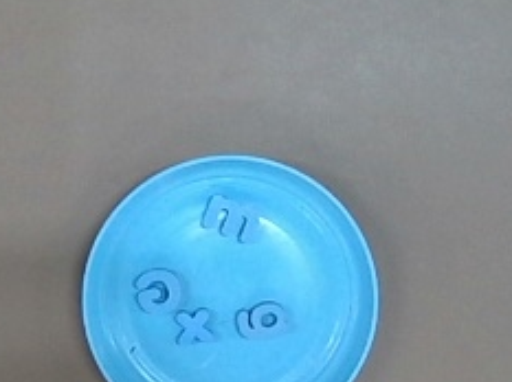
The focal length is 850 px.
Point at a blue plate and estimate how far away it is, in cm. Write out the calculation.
Pixel: (231, 295)
Edge pixels: (84, 299), (379, 299)
Apparent span = 379 − 84 = 295 px
Actual span ≈ 19.6 cm
Distance = focal length × actual span / apparent span = 850 × 19.6 / 295 = 56.5 cm
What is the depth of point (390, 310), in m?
0.58
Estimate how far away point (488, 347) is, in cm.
58.3
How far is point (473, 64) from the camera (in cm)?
55.9
